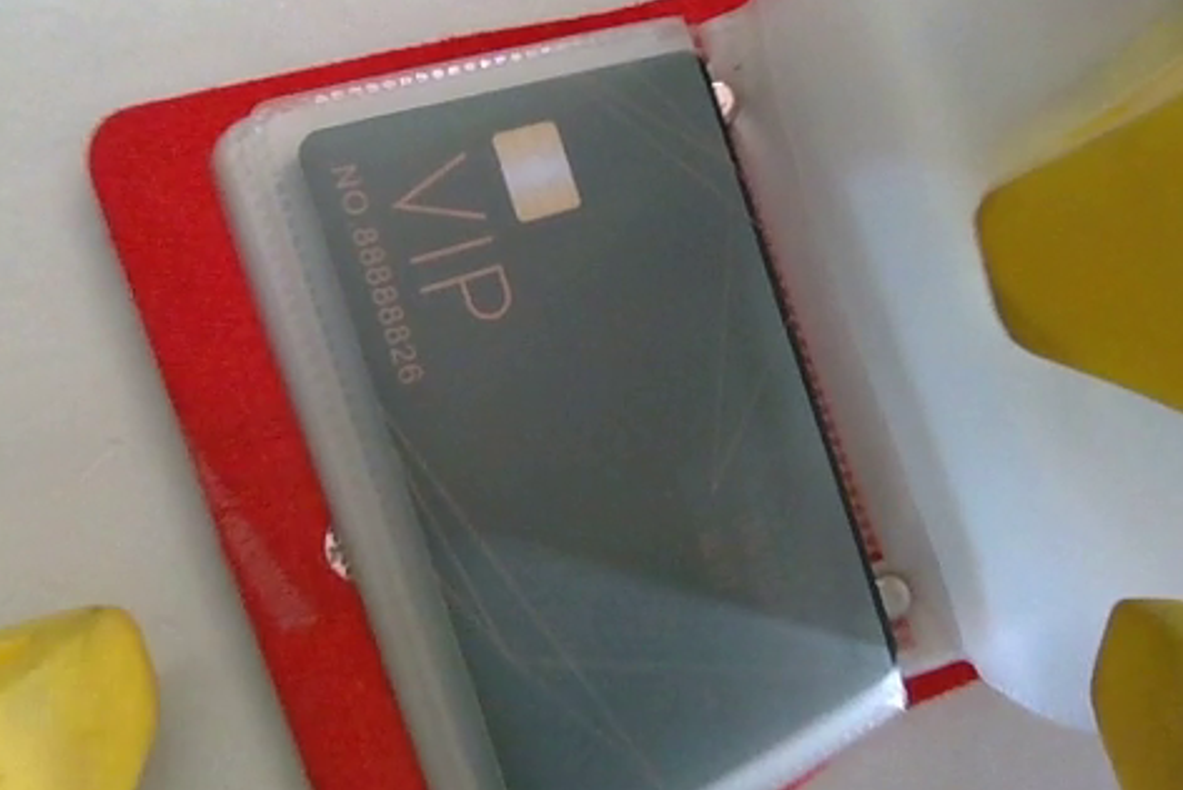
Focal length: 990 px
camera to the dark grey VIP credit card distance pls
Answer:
I'd estimate 0.115 m.
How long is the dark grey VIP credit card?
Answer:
Around 0.084 m, longest side.
